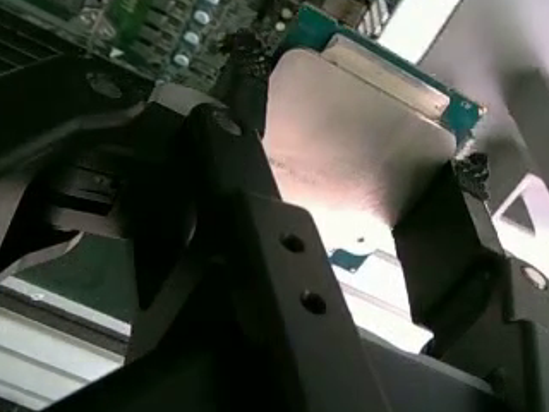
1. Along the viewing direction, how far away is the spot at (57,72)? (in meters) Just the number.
0.103
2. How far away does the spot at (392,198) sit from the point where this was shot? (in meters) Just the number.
0.149
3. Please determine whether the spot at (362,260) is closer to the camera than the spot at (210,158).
No
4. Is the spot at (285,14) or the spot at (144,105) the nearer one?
spot at (144,105)
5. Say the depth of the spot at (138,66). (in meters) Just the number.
0.399
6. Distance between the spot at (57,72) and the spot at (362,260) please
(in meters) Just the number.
0.087
